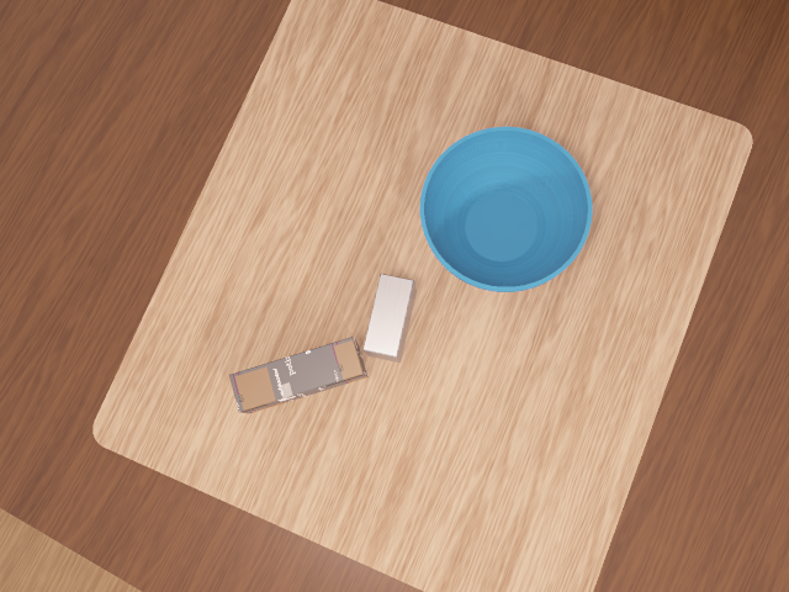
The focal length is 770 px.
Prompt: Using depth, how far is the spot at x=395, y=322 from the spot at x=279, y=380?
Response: Approx. 10.3 centimetres

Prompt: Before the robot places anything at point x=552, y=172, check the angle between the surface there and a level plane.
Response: Approx. 61°

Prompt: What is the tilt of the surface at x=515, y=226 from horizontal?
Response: Approx. 0°

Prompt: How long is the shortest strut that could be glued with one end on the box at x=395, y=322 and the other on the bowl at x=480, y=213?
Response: Approx. 2.4 centimetres

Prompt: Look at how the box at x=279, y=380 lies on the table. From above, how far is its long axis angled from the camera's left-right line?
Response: Approx. 17°

